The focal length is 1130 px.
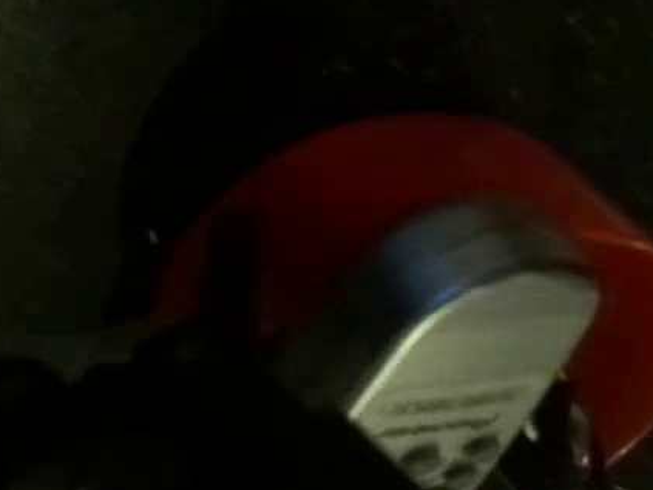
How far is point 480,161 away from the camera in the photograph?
20.3 centimetres

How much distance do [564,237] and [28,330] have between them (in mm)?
122

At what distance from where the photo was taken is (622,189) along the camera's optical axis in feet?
0.902

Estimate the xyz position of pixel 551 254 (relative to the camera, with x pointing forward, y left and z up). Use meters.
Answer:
(0.173, -0.034, -0.001)

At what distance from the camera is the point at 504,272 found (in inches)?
6.59

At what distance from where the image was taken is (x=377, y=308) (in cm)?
16.8

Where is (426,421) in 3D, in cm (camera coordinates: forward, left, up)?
(18.0, -1.5, -2.7)

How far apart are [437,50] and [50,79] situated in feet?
0.247

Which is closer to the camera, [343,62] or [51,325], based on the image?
[343,62]

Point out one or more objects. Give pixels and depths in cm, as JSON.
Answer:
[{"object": "red round container", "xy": [652, 316], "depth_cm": 23.2}, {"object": "grey remote", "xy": [476, 367], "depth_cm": 17.7}]

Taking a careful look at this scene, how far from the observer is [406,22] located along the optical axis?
0.701 feet

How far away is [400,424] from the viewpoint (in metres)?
0.176

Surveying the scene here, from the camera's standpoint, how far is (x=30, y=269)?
23.2cm

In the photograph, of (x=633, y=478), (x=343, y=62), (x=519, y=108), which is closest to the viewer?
(x=343, y=62)

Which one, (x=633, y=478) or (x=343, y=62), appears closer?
(x=343, y=62)

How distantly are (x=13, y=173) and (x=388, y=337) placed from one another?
87 millimetres

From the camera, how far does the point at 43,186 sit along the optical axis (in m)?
0.216
